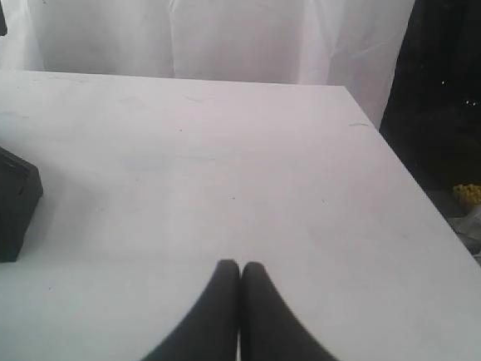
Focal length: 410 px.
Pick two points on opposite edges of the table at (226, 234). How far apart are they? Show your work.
Physical size ≈ 39.7 cm
Endpoints: (26, 234), (454, 234)
Size in pixels = 454 - 26 = 428 px
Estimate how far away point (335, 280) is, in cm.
34.1
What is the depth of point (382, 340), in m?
0.30
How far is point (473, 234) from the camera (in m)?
1.36
